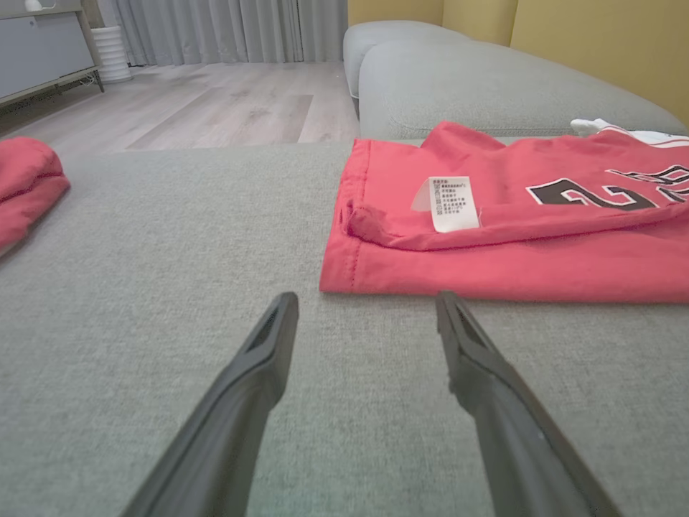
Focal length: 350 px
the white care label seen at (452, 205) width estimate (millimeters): 25
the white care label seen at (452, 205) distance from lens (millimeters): 201
